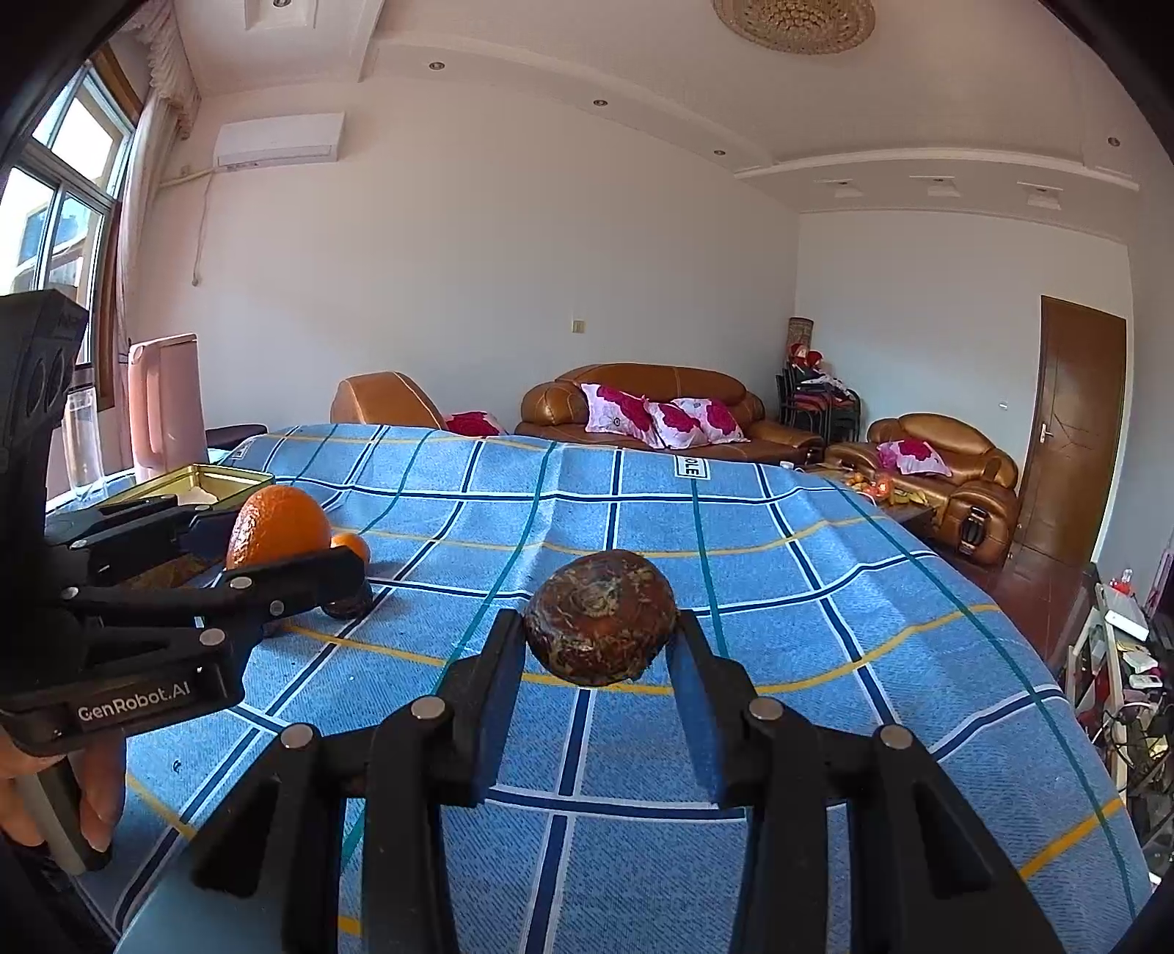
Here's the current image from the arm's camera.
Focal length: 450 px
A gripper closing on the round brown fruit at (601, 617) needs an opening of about 3.8 centimetres.
